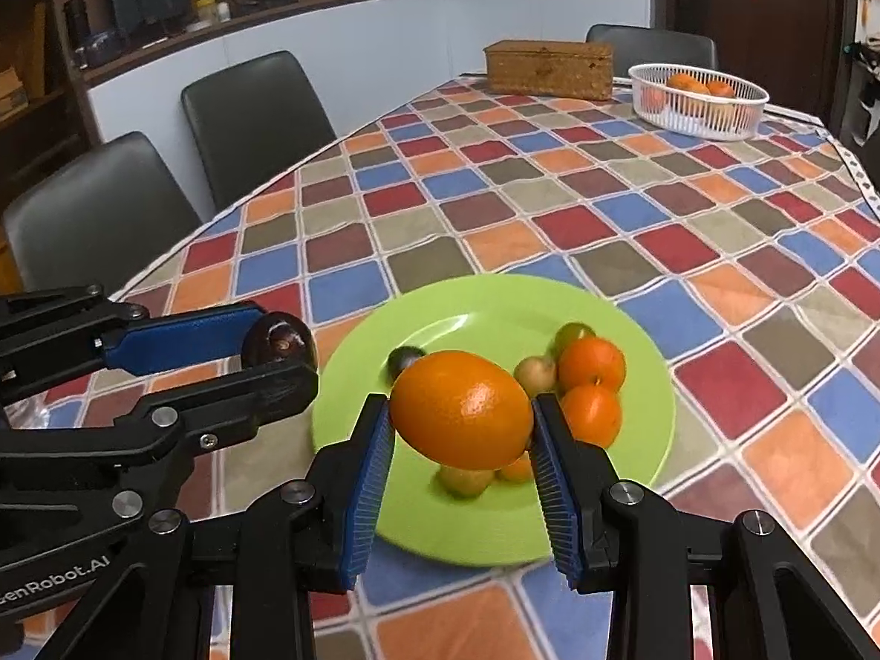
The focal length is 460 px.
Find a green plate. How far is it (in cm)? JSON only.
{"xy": [505, 319], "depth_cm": 33.3}
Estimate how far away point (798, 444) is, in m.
0.223
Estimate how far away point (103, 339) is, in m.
0.114
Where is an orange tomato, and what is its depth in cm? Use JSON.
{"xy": [592, 409], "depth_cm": 22.7}
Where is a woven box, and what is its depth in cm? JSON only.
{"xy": [575, 70], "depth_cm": 79.8}
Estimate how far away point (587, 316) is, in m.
0.317
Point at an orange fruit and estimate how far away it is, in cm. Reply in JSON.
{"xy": [455, 406], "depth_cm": 10.4}
